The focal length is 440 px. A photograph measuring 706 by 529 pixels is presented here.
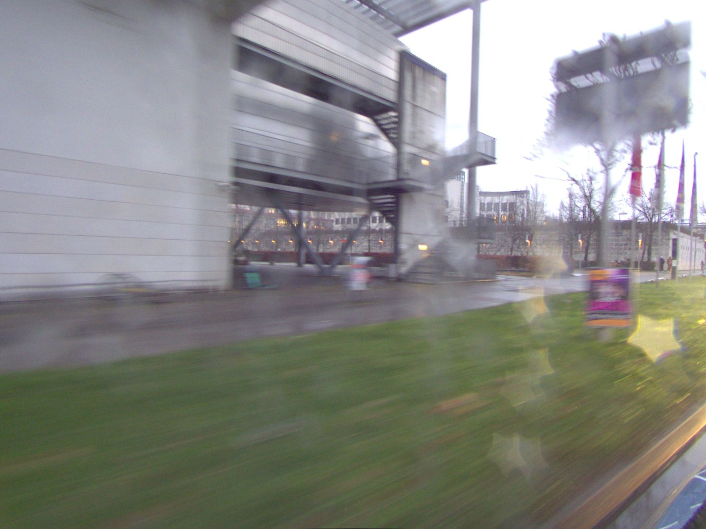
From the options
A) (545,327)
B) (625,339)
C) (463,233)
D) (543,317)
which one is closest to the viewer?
(625,339)

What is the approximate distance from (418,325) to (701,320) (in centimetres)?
616

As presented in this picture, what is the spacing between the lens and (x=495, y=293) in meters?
15.5

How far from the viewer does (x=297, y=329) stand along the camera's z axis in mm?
7908

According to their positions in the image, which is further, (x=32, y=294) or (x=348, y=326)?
(x=32, y=294)

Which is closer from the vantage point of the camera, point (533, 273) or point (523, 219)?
point (533, 273)

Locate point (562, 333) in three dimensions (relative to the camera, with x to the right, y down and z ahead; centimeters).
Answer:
(344, 108, 715)

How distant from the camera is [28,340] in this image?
6.56 m

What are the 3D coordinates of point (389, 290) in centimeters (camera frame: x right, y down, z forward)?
(131, 88, 1545)

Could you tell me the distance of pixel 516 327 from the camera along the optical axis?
7477mm

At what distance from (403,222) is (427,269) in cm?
300

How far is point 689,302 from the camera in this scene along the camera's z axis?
1239cm

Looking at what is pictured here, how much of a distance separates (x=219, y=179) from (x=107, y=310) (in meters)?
5.69

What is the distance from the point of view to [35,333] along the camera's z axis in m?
7.07

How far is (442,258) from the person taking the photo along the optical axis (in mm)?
19620

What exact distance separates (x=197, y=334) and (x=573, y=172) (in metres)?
13.4

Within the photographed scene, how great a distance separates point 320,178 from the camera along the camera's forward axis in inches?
695

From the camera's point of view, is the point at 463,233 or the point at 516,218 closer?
the point at 463,233

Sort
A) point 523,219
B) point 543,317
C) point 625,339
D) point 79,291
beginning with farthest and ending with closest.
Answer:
point 523,219 > point 79,291 > point 543,317 > point 625,339

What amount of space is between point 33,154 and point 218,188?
480 centimetres

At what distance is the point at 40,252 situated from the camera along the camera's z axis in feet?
35.1

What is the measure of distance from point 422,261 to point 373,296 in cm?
884

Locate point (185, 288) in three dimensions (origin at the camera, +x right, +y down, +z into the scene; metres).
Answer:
(-4.88, 0.68, 12.80)
